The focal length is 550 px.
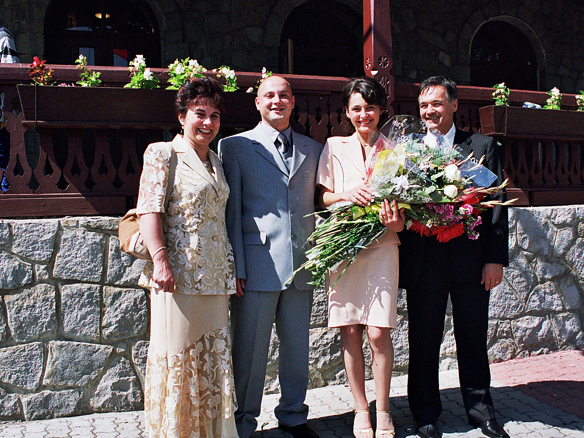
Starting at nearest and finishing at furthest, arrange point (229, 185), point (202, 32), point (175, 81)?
point (229, 185) → point (175, 81) → point (202, 32)

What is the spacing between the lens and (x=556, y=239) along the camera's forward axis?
5.08 meters

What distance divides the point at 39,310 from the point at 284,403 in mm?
1787

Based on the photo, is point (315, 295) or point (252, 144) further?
point (315, 295)

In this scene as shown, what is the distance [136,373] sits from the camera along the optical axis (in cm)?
392

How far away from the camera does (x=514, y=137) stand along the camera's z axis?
5.05 metres

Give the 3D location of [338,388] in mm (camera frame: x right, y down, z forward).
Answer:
(362, 1314, 4239)

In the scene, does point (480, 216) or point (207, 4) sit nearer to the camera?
point (480, 216)

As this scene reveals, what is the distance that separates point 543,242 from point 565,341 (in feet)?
3.22

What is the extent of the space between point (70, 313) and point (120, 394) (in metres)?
0.66

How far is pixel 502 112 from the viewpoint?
4855mm

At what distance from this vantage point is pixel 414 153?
9.34ft

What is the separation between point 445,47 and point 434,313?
5.62 meters

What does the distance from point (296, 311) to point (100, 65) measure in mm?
5109

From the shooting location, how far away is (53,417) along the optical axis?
3.79 metres

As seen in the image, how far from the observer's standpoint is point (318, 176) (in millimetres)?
3284

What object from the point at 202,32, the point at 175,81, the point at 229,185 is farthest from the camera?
the point at 202,32

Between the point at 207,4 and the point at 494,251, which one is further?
the point at 207,4

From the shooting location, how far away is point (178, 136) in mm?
3056

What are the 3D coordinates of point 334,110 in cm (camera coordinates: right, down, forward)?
(35, -89, 453)

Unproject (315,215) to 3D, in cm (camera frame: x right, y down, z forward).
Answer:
(15, -2, 341)

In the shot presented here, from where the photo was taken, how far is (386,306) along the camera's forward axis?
3.08 metres

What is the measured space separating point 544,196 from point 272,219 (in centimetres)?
324
